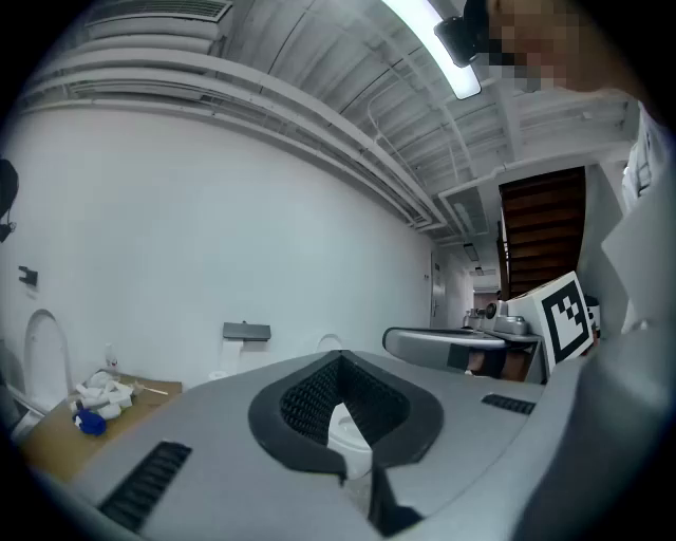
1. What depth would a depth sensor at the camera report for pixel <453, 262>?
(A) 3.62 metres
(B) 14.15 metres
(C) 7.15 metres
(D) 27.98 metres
A
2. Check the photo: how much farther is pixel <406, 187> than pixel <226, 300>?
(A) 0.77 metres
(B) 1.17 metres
A
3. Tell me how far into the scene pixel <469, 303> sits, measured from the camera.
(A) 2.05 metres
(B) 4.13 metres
B
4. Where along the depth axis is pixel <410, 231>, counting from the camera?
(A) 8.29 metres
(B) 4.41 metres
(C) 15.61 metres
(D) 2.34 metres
D
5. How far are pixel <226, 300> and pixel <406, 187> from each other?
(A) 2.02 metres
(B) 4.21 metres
A
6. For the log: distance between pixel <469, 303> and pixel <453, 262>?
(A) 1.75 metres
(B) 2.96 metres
A
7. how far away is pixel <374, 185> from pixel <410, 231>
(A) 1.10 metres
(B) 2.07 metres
A
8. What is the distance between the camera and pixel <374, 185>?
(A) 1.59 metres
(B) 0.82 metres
A
